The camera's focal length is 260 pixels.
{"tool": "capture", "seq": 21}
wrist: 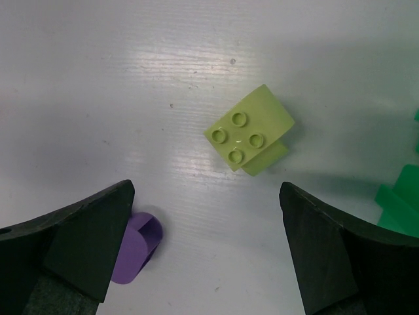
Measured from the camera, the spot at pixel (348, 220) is 8.9 cm away.
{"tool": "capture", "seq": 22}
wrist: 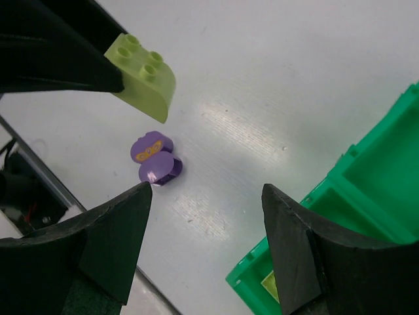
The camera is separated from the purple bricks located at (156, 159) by 39.1 cm.
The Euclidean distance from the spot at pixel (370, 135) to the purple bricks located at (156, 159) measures 28.2 cm.
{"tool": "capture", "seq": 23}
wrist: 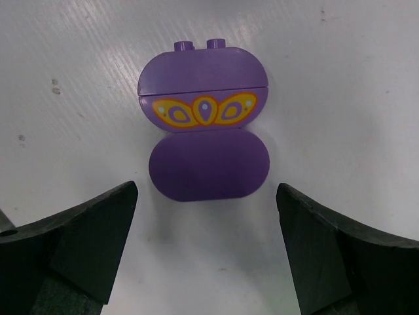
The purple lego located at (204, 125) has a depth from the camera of 12.5 cm.
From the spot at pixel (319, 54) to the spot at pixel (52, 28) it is 15.0 cm.
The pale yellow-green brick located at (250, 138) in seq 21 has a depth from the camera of 15.7 cm.
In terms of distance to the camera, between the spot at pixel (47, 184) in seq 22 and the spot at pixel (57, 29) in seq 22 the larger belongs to the spot at pixel (47, 184) in seq 22.
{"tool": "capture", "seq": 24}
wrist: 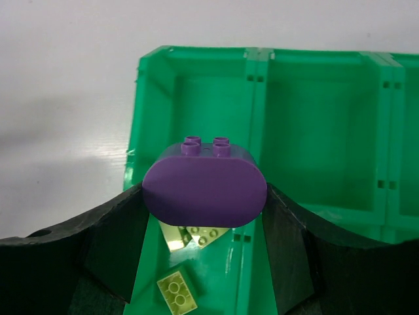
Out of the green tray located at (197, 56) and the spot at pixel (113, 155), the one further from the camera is the spot at pixel (113, 155).
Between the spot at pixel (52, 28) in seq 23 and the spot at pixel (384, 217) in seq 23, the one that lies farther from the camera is the spot at pixel (384, 217) in seq 23.
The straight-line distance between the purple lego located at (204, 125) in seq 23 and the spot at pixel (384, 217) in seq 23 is 14.4 cm.
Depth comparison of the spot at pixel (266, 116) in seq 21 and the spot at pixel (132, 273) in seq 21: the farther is the spot at pixel (132, 273) in seq 21.
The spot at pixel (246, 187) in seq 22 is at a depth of 36.9 cm.
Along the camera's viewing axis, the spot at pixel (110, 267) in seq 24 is 9.1 cm out.
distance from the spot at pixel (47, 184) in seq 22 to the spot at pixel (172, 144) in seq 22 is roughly 27.1 cm
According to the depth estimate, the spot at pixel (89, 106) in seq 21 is 24.0 cm from the camera.
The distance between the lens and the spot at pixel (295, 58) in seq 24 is 28.0 cm.
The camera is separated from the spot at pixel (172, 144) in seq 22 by 42.1 cm.
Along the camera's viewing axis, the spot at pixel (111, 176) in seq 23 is 16.5 cm out.
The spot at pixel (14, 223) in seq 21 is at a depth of 29.7 cm.
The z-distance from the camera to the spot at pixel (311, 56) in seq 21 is 18.6 cm.
